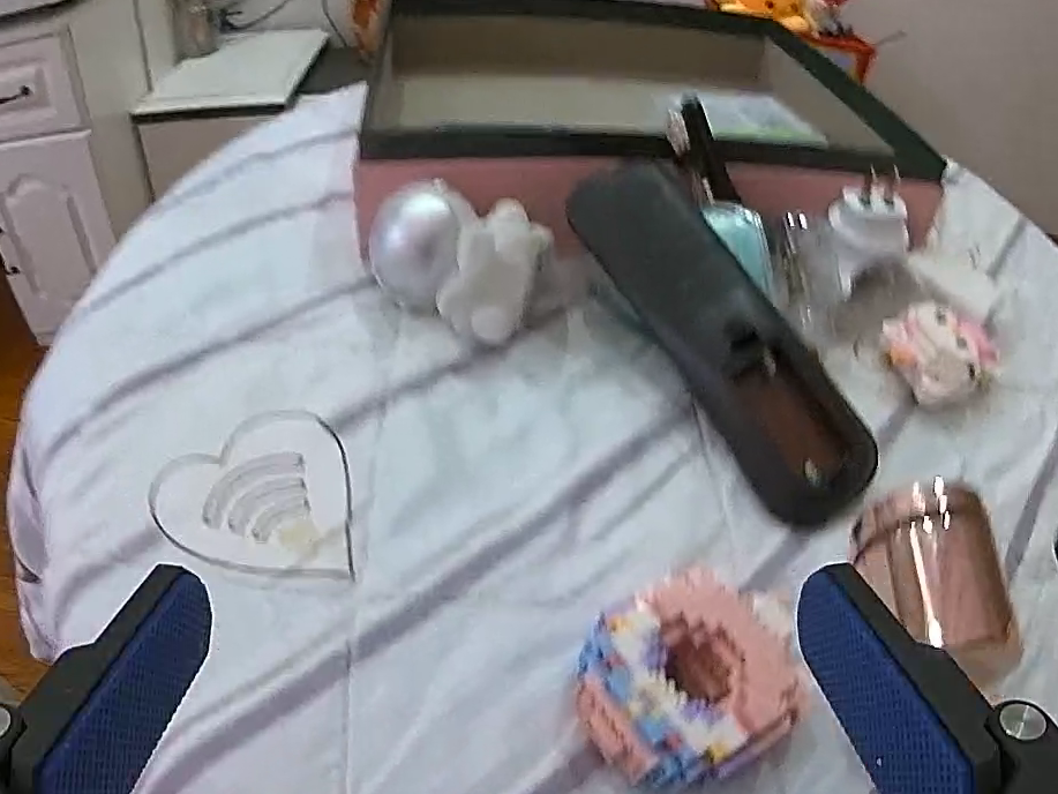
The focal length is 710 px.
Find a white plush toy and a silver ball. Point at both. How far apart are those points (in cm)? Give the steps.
White plush toy: at (486, 296), depth ≈ 24.9 cm
Silver ball: at (414, 227), depth ≈ 26.0 cm
Gap across the image ≈ 3.8 cm
Depth gap = 26.0 - 24.9 = 1.1 cm
Total distance = √(gap across the image² + depth gap²) = √(3.8² + 1.1²) = 4.0 cm
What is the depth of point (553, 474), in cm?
22.0
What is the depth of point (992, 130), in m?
1.531
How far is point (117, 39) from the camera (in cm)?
101.7
